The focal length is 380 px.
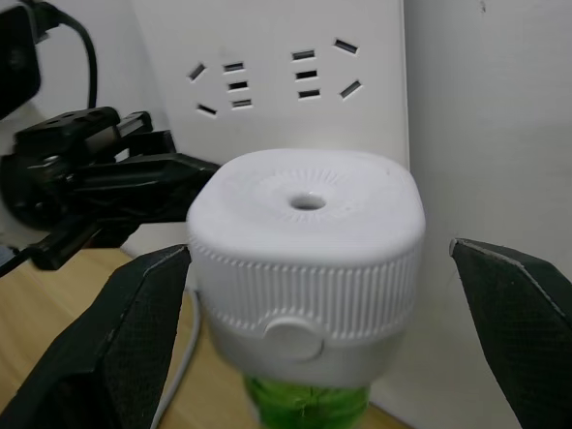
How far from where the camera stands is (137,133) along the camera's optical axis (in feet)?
0.648

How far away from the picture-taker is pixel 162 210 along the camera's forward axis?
0.154m

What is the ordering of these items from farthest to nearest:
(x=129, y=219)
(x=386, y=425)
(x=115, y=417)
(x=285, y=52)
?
(x=386, y=425) > (x=129, y=219) > (x=285, y=52) > (x=115, y=417)

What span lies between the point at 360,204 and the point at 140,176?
0.315 feet

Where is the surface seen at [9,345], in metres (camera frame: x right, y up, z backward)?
(-0.314, -0.148, -0.427)

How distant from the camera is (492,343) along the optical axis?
84 millimetres

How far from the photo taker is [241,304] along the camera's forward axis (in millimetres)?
81

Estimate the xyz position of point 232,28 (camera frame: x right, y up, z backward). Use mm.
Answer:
(-18, 62, -125)

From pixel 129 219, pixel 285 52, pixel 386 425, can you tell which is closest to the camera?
pixel 285 52

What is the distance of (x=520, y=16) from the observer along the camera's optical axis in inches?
5.12

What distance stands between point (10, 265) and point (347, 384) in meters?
0.173

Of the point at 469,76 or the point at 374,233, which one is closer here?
the point at 374,233

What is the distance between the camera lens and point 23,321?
454mm

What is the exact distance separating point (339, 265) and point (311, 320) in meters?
0.013

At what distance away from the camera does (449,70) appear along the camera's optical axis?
0.149 meters

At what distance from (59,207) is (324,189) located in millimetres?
123

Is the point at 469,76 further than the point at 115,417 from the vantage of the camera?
Yes

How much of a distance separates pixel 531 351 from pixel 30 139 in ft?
0.612

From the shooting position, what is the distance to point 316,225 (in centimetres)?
8.0

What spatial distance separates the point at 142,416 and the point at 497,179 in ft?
0.525

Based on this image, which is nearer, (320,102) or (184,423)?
(320,102)

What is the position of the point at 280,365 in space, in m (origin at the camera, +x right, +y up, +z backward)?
(-0.001, -0.035, -0.086)

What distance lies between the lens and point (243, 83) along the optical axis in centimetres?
13.6
